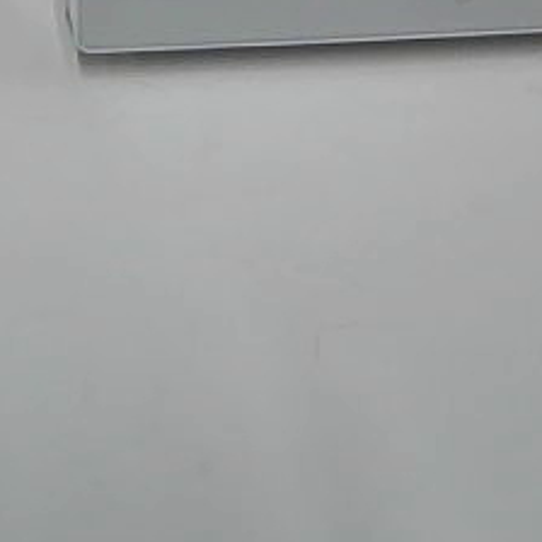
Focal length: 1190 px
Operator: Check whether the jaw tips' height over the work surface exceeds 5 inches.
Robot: yes
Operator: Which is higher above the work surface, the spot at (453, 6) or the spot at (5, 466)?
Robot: the spot at (453, 6)
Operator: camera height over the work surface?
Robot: 14.5 inches
